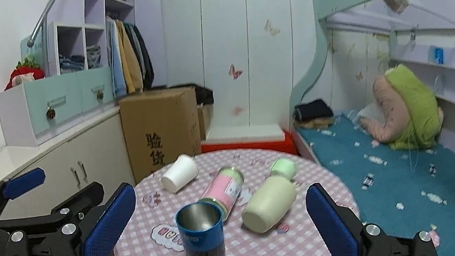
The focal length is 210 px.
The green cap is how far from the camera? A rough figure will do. 49 cm
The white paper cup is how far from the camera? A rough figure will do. 51 cm
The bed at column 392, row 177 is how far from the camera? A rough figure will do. 82 cm
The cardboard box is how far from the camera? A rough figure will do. 125 cm
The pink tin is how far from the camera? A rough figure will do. 41 cm
